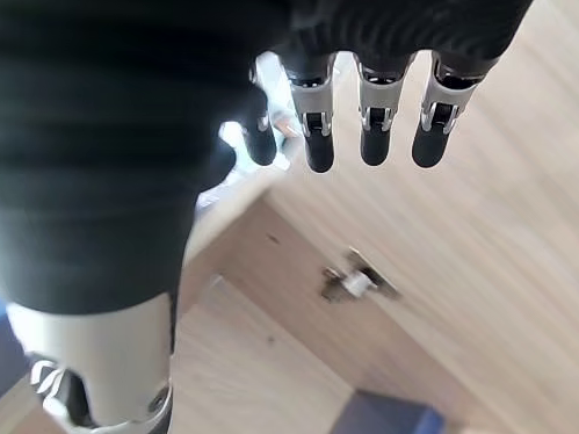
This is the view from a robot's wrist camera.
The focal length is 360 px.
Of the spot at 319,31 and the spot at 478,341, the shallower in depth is the spot at 319,31.
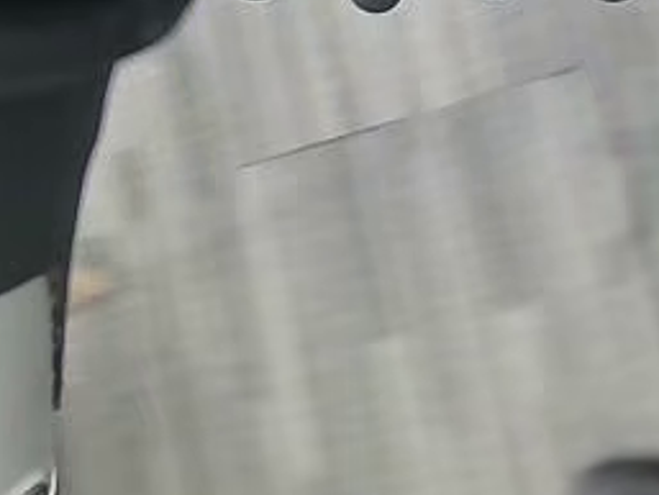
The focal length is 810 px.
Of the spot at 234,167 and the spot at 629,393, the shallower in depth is the spot at 629,393.
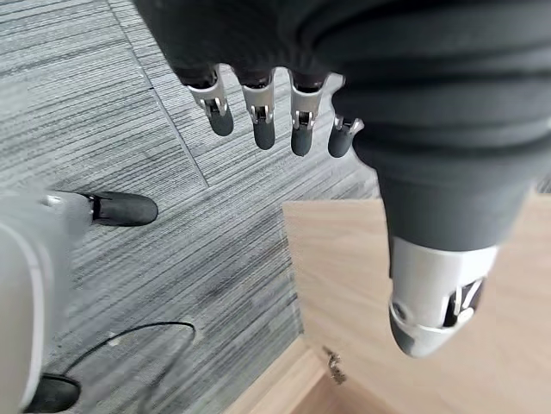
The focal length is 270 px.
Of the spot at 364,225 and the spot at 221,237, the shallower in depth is the spot at 364,225.
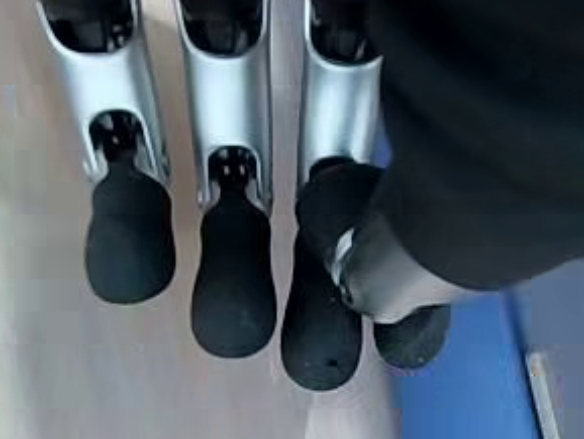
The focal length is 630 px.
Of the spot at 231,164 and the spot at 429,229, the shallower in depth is the spot at 429,229.
